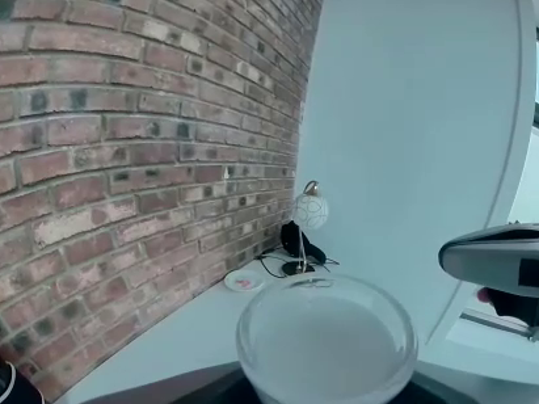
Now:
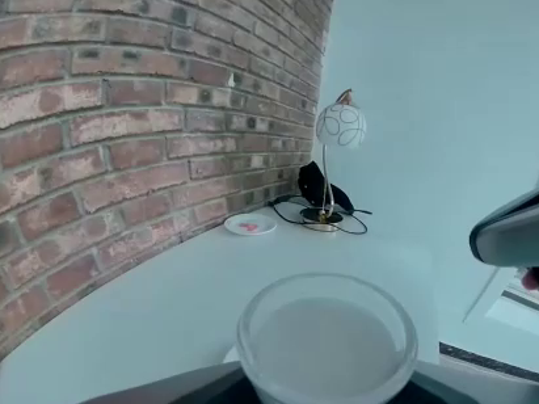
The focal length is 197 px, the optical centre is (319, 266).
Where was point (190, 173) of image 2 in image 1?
[200, 249]
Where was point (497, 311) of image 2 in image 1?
[456, 334]
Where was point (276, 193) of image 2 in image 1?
[262, 247]
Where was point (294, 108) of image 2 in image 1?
[276, 178]
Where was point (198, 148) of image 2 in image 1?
[205, 231]
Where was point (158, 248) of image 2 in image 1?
[179, 304]
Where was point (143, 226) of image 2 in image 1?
[169, 291]
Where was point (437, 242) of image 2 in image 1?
[397, 280]
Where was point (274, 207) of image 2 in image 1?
[262, 261]
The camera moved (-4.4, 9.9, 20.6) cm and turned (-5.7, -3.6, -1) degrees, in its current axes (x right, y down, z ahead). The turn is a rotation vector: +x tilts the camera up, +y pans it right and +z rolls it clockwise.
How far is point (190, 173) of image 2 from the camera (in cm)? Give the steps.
In image 1: (200, 249)
Lens distortion: too large to triangulate
Depth by eye: about 39.2 cm
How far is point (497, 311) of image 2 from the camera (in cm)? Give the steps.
In image 1: (456, 334)
Lens distortion: too large to triangulate
Depth by eye: about 91.6 cm
